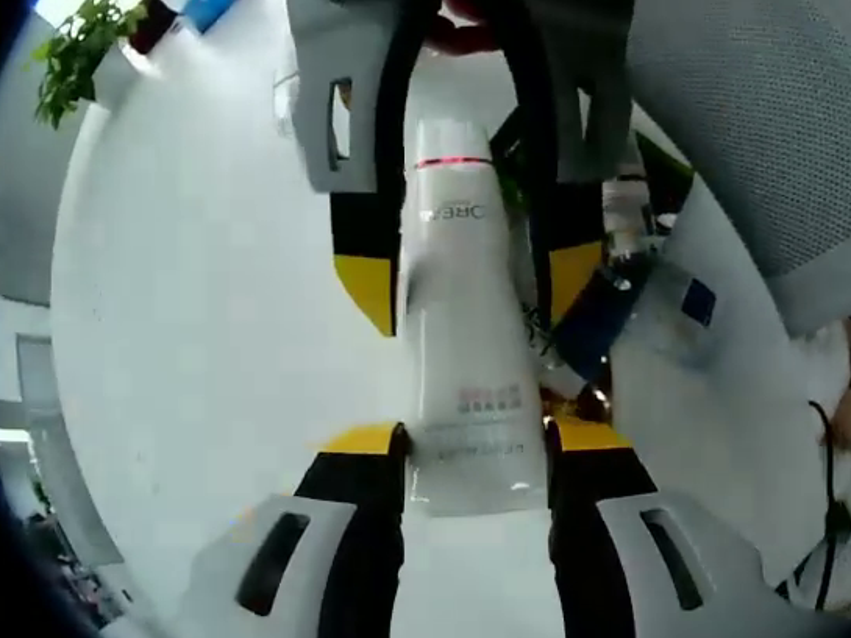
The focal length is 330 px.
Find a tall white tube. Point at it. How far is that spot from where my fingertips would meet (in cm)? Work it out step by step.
Where the fingertips would meet: at (456, 408), depth ≈ 12.4 cm
Tall white tube: at (477, 431), depth ≈ 11.1 cm
Forward = object depth − fingertip depth = 11.1 − 12.4 = -1.3 cm
Right of the fingertips ≈ 0.8 cm
Down from the fingertips ≈ 0.4 cm
Total distance = √(forward² + right² + down²) = √((-1.3)² + 0.8² + 0.4²) = 1.6 cm
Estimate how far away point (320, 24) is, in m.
0.06
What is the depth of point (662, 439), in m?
0.15
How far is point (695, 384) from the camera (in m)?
0.15
